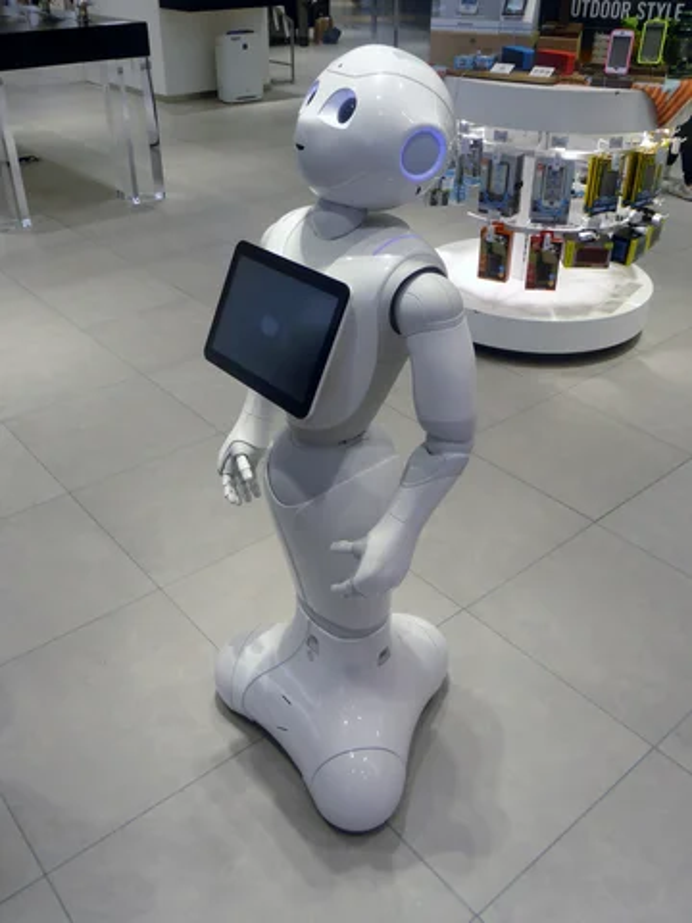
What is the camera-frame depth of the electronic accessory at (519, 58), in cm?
268.1
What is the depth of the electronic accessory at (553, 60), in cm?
261.0
